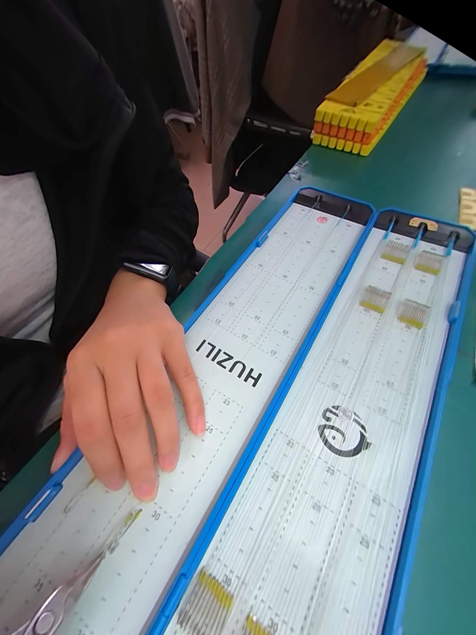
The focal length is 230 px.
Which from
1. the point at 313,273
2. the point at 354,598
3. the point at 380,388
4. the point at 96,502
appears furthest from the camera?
the point at 313,273

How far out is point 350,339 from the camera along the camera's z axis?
17.6 centimetres

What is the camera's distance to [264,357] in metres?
0.174

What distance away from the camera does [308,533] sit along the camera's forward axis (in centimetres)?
12.3

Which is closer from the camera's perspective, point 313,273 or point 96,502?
point 96,502

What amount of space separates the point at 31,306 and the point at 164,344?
5.18 inches

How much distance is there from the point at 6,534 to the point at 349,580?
0.176 m

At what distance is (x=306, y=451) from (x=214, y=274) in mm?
162

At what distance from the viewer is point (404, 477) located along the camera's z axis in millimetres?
131

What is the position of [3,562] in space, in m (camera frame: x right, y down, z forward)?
(-0.119, 0.125, 0.118)

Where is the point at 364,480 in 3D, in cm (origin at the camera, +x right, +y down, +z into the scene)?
(7.2, 9.3, 13.2)

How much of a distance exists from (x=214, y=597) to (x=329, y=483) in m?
0.078

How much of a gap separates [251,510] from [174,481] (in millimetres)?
47

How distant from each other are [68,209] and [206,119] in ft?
2.734

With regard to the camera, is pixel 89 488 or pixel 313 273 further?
pixel 313 273

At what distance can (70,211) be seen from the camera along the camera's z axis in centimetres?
16.5

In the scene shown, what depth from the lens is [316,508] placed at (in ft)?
0.419

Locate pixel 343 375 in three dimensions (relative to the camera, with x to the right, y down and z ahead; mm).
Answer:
(74, 41, 164)

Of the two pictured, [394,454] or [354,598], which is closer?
[354,598]

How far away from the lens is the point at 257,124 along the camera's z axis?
695mm

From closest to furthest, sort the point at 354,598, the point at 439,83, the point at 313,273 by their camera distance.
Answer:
the point at 354,598 < the point at 313,273 < the point at 439,83

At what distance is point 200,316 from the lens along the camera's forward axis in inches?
7.52

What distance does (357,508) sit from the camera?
0.414ft
